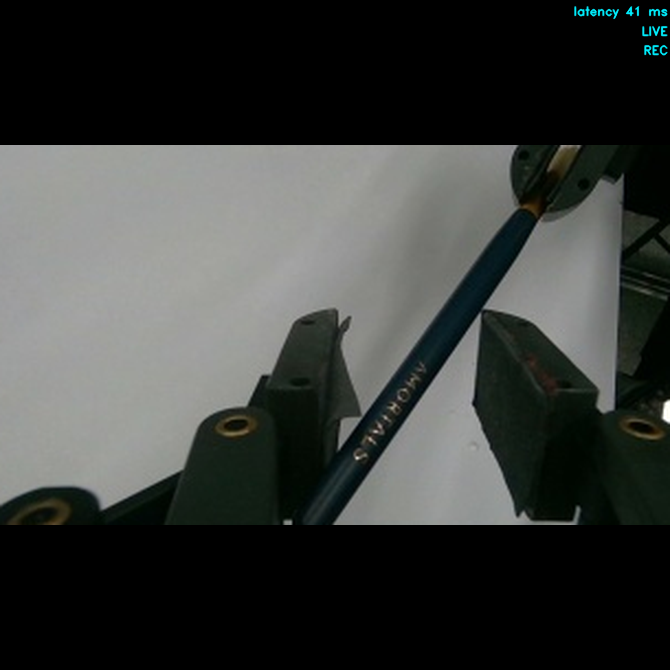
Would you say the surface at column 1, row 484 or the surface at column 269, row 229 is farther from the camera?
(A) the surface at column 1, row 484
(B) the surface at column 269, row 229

B

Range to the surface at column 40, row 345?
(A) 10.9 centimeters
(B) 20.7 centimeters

B

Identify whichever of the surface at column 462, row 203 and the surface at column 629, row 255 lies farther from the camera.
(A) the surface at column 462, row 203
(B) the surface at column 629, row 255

B

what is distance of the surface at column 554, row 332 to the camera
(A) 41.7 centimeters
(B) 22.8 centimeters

B

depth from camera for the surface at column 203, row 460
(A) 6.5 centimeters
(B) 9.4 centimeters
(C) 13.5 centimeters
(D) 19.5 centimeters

A

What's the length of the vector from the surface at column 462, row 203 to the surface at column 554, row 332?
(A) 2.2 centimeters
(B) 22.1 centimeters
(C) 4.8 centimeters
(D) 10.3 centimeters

D

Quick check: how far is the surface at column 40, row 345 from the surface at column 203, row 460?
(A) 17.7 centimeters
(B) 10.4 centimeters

A

